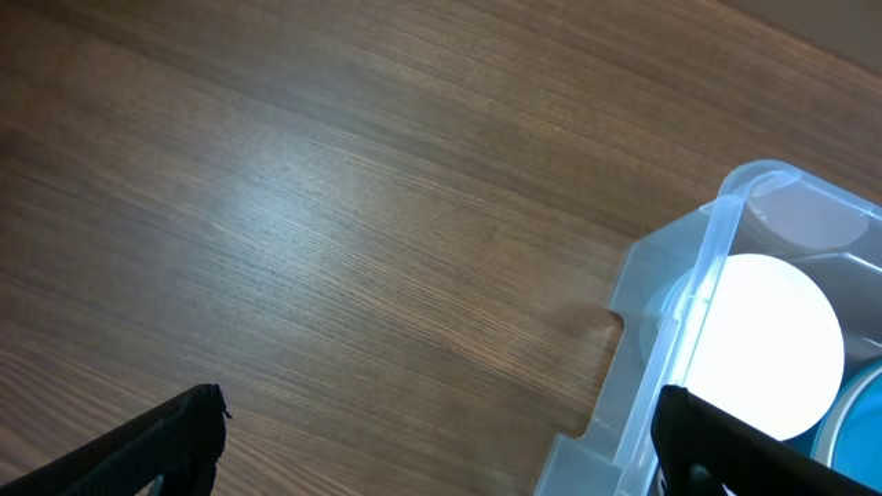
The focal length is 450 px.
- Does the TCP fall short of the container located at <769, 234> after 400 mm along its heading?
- no
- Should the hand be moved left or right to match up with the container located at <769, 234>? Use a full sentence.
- Compared with the jaws, the container located at <769, 234> is off to the right.
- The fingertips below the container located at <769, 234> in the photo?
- Yes.
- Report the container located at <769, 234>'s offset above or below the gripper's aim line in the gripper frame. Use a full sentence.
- In gripper coordinates, the vertical correction needed to align with the container located at <769, 234> is 47 mm down.
